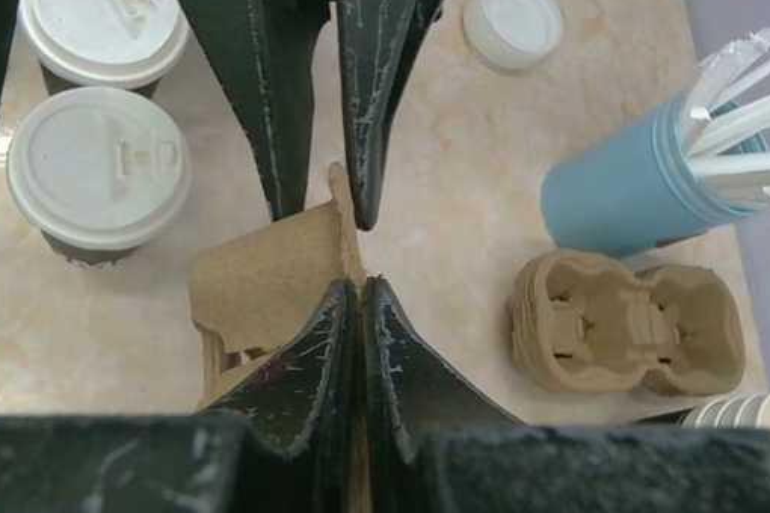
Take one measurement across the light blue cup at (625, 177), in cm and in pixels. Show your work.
Real size ≈ 9.7 cm
Opposite edges: (604, 141), (664, 243)
Apparent size = sqrt((664 - 604)^2 + (243 - 141)^2) = 118 px
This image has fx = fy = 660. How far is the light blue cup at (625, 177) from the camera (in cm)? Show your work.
Distance from the camera = focal length * real size / apparent size = 660 * 9.7 / 118 = 54.3 cm
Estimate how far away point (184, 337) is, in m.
0.434
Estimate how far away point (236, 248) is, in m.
0.171
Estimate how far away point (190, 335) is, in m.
0.436
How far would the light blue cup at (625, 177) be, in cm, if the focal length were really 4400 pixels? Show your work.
Distance from the camera = focal length * real size / apparent size = 4400 * 9.7 / 118 = 361.7 cm
